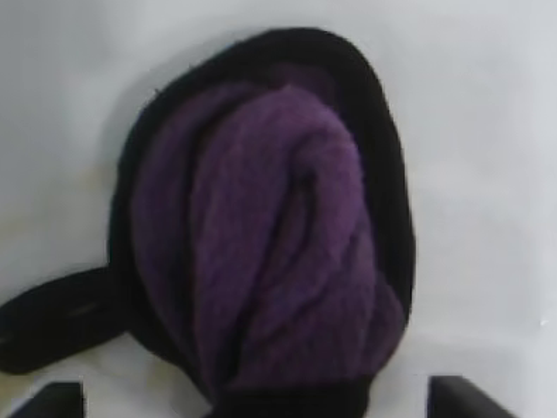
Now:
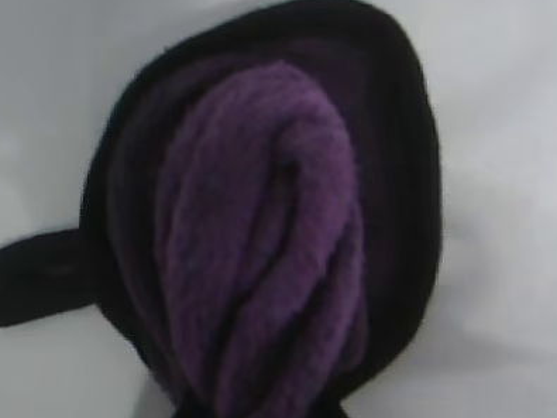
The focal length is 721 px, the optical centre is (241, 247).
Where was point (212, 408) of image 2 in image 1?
on the gripper
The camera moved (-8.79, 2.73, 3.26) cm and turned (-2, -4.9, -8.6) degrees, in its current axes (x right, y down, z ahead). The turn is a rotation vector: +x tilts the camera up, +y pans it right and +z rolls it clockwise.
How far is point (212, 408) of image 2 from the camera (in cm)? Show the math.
Match in image 1: it moves with the camera, so can't triangulate
Depth ≈ 10.3 cm
